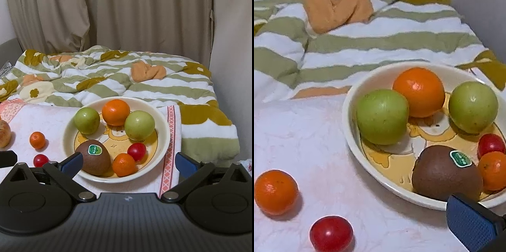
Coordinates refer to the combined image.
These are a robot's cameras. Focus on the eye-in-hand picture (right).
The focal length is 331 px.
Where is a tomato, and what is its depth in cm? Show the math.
Pixel: (331, 235)
Endpoints: (310, 242), (353, 232)
Span in the image = √((353 − 310)² + (242 − 232)²) = 44 px
Actual span ≈ 3.3 cm
Distance = focal length × actual span ÷ span in the image = 331 × 3.3 ÷ 44 = 24.8 cm
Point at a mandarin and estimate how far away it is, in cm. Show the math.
Pixel: (276, 192)
Endpoints: (270, 170), (282, 217)
Span in the image = √((282 − 270)² + (217 − 170)²) = 49 px
Actual span ≈ 4.0 cm
Distance = focal length × actual span ÷ span in the image = 331 × 4.0 ÷ 49 = 27.0 cm
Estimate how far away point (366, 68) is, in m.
0.717
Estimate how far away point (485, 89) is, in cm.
32.5
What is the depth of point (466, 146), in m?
0.331
